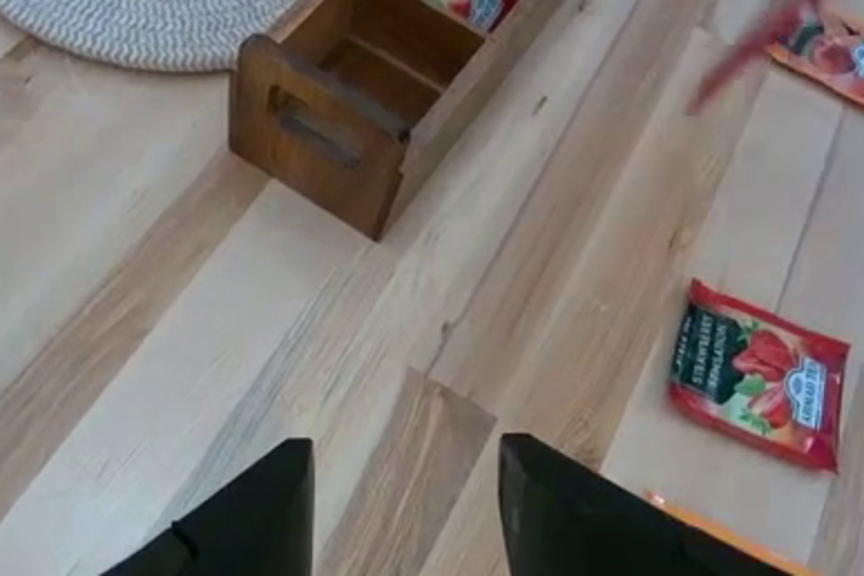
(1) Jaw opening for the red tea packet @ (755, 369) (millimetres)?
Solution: 74
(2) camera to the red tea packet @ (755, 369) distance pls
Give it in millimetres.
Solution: 304
